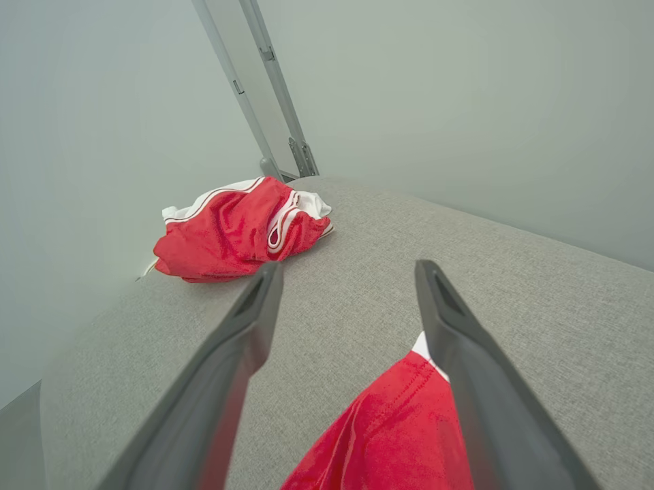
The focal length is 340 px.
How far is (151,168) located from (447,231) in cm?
62.0

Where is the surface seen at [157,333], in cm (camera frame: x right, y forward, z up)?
(-15.9, 31.8, -8.3)

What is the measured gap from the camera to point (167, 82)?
66.3 centimetres

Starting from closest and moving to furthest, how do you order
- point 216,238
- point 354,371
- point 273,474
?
point 273,474
point 354,371
point 216,238

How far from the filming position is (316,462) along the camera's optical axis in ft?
0.647

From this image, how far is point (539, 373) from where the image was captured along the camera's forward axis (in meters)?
0.202

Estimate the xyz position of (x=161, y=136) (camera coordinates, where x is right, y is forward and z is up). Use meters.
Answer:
(-0.337, 0.686, 0.221)

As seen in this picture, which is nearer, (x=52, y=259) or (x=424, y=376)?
(x=424, y=376)

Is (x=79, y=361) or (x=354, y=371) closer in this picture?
(x=354, y=371)

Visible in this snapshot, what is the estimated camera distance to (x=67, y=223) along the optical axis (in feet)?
2.054

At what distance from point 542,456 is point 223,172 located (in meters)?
0.815

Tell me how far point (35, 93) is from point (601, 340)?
2.605 ft

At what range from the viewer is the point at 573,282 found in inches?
9.64

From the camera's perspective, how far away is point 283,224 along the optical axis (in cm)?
31.9

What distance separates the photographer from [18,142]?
0.546m

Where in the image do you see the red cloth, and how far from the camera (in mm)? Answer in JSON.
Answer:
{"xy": [391, 422], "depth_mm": 202}

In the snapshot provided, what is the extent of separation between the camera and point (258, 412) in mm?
233

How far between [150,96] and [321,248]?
546 millimetres
